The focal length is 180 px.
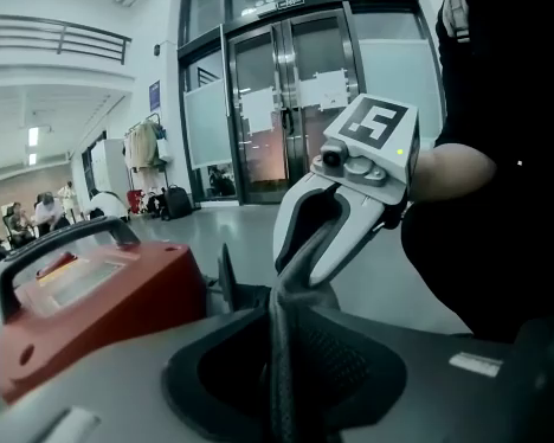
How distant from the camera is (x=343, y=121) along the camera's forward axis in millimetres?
161

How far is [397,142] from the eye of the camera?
0.129 meters

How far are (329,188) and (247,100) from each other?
213.5cm

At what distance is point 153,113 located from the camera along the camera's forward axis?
6.470ft

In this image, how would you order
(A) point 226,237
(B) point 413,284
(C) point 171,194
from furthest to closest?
(C) point 171,194, (A) point 226,237, (B) point 413,284

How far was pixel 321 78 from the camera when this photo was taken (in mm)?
1471

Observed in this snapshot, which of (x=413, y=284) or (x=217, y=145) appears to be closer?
(x=413, y=284)

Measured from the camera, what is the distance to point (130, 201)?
2190 millimetres

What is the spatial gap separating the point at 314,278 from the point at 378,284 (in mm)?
647

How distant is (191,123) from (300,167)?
164.2 centimetres

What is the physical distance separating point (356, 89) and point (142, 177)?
2.740 metres

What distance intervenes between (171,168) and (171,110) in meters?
0.787

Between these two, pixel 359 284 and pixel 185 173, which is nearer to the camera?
pixel 359 284

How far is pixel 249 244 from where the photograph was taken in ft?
3.643

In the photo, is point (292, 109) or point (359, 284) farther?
point (292, 109)

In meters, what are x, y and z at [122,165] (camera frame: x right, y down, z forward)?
(-2.428, -0.883, 2.256)

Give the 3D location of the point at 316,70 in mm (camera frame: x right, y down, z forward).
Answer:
(386, -1513, 1454)

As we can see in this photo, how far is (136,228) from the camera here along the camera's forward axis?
1.747 metres

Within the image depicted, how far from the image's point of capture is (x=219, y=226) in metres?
1.498

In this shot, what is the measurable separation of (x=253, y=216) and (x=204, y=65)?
2176 millimetres

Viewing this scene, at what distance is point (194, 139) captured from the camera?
2211 millimetres

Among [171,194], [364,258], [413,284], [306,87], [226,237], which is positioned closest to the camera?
[413,284]

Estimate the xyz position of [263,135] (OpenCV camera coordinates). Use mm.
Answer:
(-154, -953, 1873)
